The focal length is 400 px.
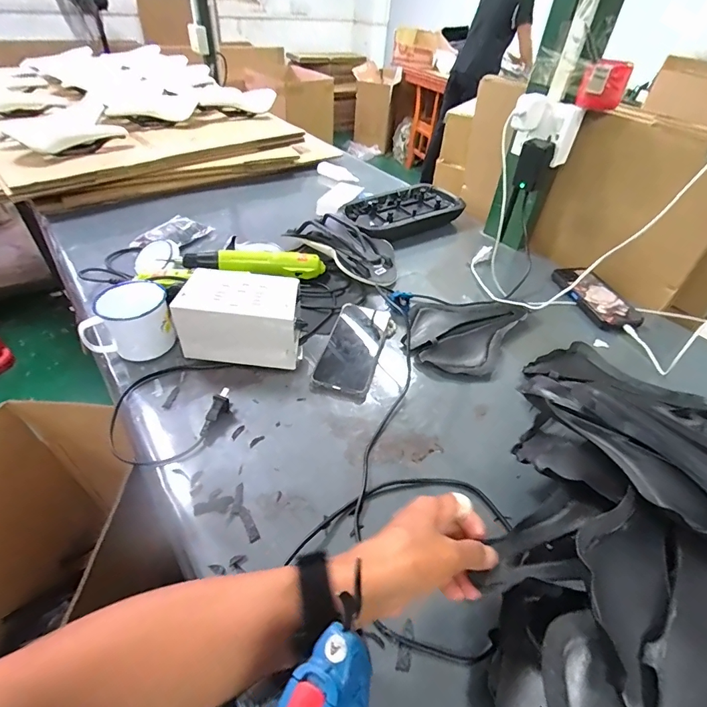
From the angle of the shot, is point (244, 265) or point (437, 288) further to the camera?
point (437, 288)

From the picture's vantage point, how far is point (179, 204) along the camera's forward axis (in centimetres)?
97.0

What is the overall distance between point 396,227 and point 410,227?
38mm

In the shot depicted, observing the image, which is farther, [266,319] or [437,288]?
[437,288]

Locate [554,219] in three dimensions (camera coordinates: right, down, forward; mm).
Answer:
(405, -269, 812)

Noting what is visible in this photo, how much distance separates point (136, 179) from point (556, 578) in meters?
1.041

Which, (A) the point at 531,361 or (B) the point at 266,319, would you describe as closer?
(B) the point at 266,319

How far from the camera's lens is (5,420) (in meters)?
0.854

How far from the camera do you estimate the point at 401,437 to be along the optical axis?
1.626 feet

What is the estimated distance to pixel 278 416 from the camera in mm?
507

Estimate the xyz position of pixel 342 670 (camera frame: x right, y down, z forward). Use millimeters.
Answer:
(-5, 142, 181)

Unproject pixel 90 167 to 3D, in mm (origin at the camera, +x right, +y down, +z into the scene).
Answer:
(-612, -434, 942)

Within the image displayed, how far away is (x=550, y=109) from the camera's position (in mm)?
658

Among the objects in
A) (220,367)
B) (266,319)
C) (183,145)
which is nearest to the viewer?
(266,319)

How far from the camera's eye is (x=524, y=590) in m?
0.331

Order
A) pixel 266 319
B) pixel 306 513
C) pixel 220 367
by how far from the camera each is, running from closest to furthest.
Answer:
1. pixel 306 513
2. pixel 266 319
3. pixel 220 367

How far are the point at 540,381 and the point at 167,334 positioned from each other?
19.41 inches

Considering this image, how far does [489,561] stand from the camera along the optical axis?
0.315 meters

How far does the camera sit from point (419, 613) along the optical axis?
1.168 feet

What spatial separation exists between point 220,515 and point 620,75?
0.818m

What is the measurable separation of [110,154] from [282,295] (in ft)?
2.354

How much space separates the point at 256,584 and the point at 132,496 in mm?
526

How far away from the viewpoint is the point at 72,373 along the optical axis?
156.7 cm
